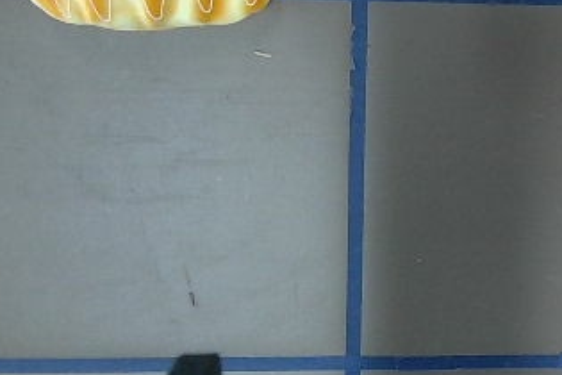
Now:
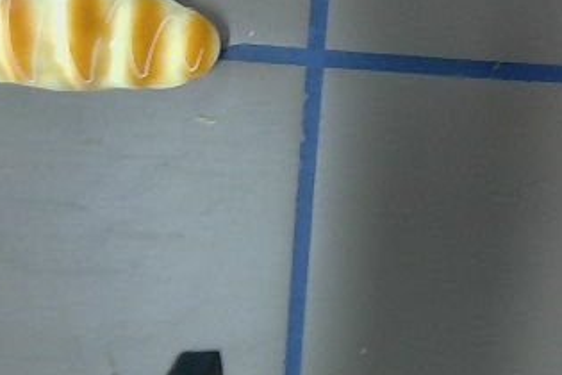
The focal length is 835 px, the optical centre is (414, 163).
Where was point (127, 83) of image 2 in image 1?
[193, 19]
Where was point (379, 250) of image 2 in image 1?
[425, 167]
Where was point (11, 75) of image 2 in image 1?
[88, 17]
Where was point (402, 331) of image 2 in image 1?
[450, 241]
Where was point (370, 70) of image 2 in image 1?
[411, 0]
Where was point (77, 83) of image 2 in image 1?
[148, 21]
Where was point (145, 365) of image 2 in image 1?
[216, 284]
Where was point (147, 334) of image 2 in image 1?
[217, 255]
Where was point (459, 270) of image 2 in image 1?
[499, 182]
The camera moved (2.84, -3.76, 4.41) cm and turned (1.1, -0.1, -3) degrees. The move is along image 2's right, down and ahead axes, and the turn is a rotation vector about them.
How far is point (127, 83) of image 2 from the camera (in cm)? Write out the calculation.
Match in image 1: (193, 19)
Lens distortion: small
With the camera's turn undone = (193, 19) rotated by (-1.1, 0.1, 3) degrees = (203, 24)
Parallax in x = 203 - 127 = 76 px
Pixels from centre = 203 - 414 = -211 px
Depth = (focal length · move right - pixels from centre · move ahead) / parallax = (835 · 2.84 - (-211) · 4.41) / 76 = (2371.4 - (-930.51)) / 76 = 3301.91 / 76 = 43.4 cm
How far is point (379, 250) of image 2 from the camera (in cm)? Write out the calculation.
Match in image 1: (425, 167)
Lens distortion: small
With the camera's turn undone = (425, 167) rotated by (-1.1, 0.1, 3) degrees = (426, 184)
Parallax in y = 184 - 250 = -66 px
Pixels from centre = 184 - 163 = 21 px
Depth = (focal length · move down - pixels from centre · move ahead) / parallax = (835 · (-3.76) - 21 · 4.41) / (-66) = (-3139.6 - 92.61) / (-66) = -3232.21 / (-66) = 49.0 cm
